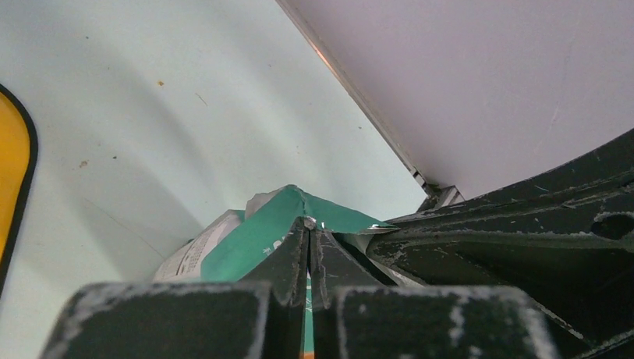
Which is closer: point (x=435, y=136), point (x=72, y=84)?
point (x=72, y=84)

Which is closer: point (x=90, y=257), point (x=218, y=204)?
point (x=90, y=257)

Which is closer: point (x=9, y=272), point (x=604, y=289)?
point (x=604, y=289)

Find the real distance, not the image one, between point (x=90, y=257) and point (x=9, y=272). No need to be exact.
72 mm

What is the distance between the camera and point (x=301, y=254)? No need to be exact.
100 mm

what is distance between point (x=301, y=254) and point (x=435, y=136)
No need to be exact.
627 mm

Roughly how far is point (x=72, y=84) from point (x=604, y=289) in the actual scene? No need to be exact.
538 mm

